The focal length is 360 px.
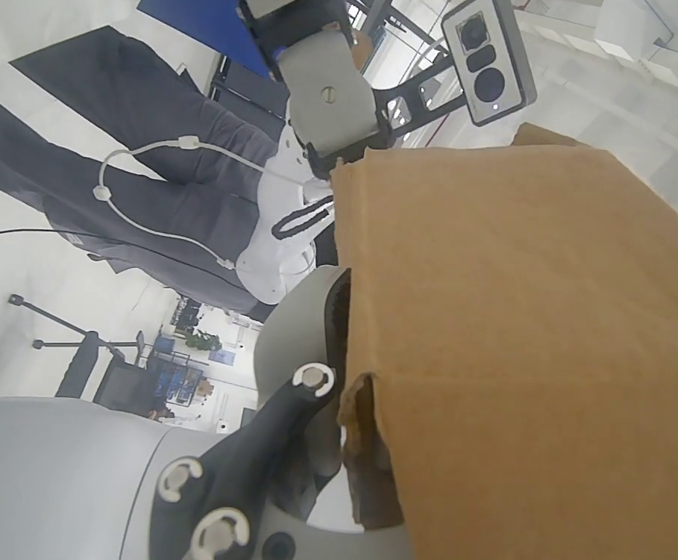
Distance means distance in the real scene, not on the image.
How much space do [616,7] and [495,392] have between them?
21.069 ft

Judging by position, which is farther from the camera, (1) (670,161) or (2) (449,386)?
(1) (670,161)

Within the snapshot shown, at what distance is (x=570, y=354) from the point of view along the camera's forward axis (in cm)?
6.4

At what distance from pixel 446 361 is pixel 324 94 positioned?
180 mm

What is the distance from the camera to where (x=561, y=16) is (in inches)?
209.05

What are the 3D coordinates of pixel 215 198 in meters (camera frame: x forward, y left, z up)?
(0.820, 0.274, 0.182)

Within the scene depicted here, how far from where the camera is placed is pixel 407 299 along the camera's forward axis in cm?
7.5

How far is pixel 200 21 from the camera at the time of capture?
518 millimetres

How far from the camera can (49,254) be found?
81.68 inches

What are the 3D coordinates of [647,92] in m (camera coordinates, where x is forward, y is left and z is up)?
(4.496, -4.143, 2.533)

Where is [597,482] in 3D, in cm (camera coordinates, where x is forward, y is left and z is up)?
(5.0, -4.0, -3.1)

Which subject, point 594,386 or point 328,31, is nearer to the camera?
point 594,386

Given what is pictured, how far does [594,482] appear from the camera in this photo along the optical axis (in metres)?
0.050

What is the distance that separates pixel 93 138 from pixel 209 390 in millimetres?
3365

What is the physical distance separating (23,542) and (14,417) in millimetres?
138

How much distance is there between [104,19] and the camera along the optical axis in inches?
15.19

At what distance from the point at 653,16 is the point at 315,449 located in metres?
6.651

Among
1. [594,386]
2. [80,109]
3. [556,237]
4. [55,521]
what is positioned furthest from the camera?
[80,109]

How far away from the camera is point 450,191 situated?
0.102 meters

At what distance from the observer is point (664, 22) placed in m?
4.160

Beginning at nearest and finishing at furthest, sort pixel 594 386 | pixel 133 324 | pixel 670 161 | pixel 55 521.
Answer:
pixel 594 386, pixel 55 521, pixel 133 324, pixel 670 161

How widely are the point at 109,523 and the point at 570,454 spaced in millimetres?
418
